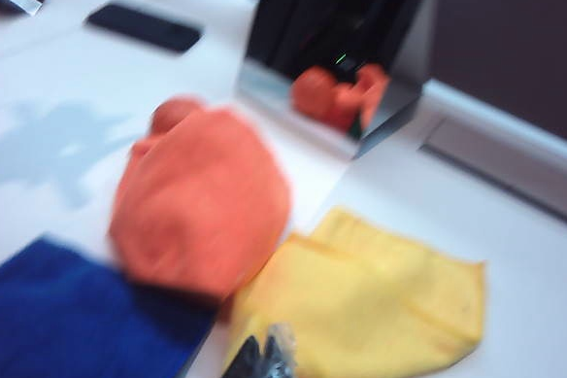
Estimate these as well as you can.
Prompt: How far should the hand move laterally to line up with the blue cloth located at [82, 338]? Roughly is fine.
Response: 16 centimetres left

Prompt: How far should the hand move laterally to line up with the orange microfibre rag located at [203, 200]? Roughly is fine.
Response: 8 centimetres left

Prompt: Camera distance of the blue cloth located at [82, 338]? Roughly is fine.
Response: around 32 centimetres

Prompt: Depth estimate for the orange microfibre rag located at [203, 200], please. Roughly is fine.
Response: around 36 centimetres

